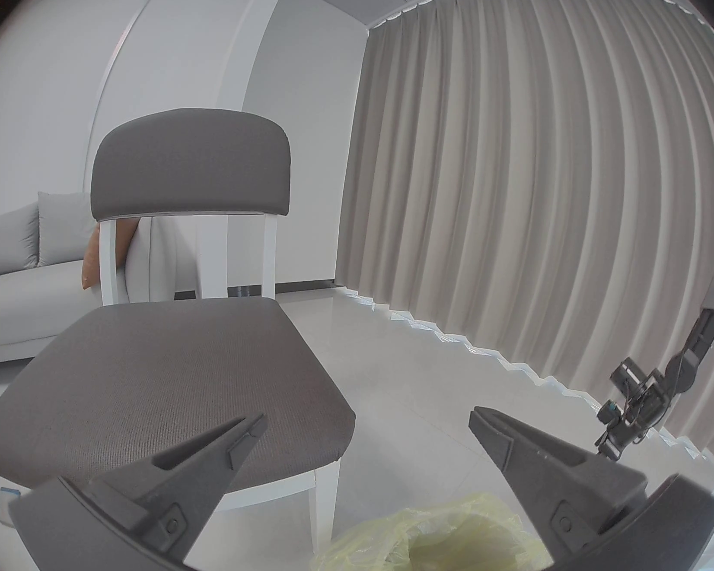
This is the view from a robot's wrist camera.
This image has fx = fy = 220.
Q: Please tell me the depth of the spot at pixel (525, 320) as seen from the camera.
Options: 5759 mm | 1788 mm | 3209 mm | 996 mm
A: 996 mm
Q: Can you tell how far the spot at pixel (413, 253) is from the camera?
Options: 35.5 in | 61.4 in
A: 61.4 in
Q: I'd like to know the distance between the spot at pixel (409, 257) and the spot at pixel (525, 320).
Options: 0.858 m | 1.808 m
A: 0.858 m
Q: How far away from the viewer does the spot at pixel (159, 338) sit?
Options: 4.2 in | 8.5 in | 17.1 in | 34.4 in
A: 8.5 in
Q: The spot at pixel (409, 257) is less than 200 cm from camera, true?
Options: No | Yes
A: Yes
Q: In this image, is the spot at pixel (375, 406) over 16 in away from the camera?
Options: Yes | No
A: Yes
